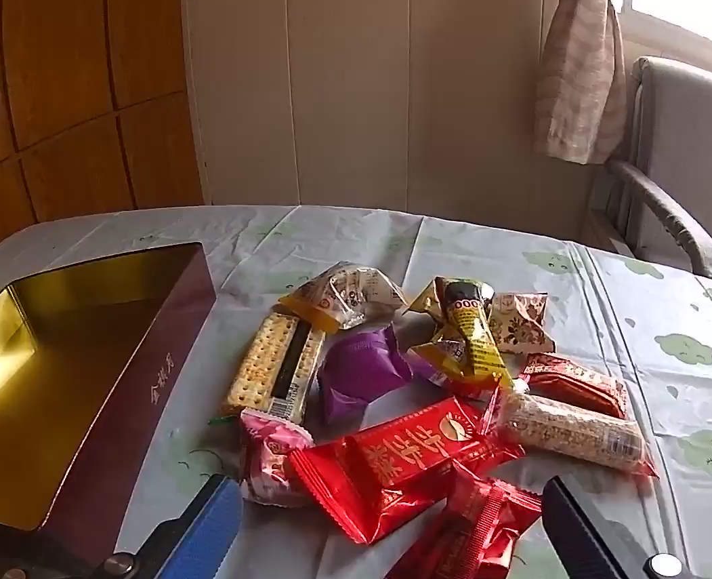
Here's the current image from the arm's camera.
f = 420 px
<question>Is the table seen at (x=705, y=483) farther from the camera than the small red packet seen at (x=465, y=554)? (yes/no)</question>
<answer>Yes.</answer>
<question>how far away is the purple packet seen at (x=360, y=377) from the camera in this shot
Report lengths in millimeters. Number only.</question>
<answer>233</answer>
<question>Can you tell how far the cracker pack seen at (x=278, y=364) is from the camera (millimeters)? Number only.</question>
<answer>260</answer>
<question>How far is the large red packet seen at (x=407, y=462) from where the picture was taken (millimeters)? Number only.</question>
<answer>191</answer>
